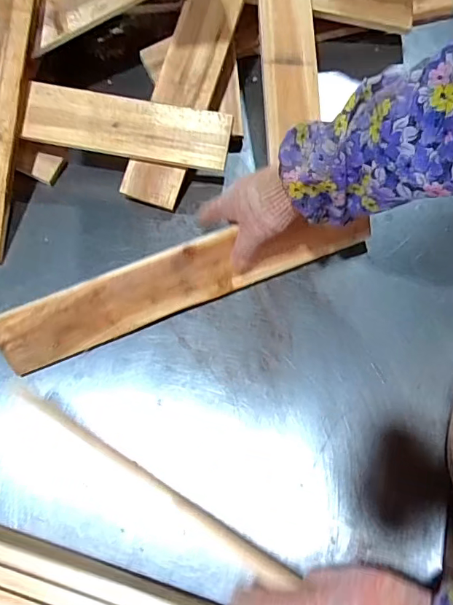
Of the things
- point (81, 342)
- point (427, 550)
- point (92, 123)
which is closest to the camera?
point (427, 550)

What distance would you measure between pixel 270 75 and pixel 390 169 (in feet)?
1.055

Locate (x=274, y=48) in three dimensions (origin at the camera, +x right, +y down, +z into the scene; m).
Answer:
(0.069, -0.361, 0.635)

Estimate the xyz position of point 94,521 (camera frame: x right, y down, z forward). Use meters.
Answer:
(-0.143, 0.239, 0.488)

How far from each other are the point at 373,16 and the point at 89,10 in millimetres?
427

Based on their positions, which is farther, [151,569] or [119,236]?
[119,236]

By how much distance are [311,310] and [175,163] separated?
0.274 metres

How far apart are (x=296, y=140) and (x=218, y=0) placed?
31.9 centimetres

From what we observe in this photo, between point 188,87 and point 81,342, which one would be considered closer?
point 81,342

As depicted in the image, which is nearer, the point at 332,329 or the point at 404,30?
the point at 332,329

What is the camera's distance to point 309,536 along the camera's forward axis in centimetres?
47.9

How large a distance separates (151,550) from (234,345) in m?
0.245

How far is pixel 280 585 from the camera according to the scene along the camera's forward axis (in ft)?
1.283

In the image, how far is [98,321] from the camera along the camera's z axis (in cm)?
54.4

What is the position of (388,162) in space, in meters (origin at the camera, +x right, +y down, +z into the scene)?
(0.143, -0.123, 0.388)

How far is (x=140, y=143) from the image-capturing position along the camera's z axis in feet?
2.006

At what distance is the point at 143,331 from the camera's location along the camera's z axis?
1.865 ft

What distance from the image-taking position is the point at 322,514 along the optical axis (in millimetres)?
488

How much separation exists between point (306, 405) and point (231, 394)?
0.091 m

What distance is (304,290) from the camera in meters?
0.584

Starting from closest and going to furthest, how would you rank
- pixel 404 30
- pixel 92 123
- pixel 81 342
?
pixel 81 342, pixel 92 123, pixel 404 30

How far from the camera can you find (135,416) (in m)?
0.540

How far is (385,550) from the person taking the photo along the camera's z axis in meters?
0.468
